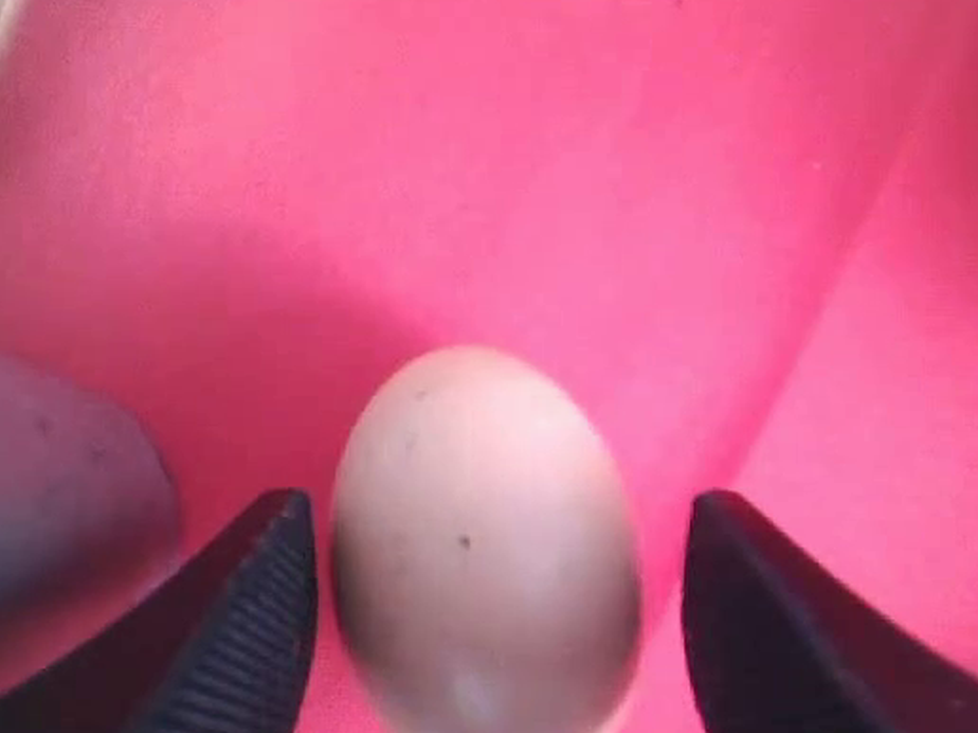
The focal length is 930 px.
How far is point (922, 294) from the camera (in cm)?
15.1
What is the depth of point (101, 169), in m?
0.168
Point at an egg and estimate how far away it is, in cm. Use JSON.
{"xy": [486, 567], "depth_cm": 10.5}
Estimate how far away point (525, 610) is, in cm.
10.4
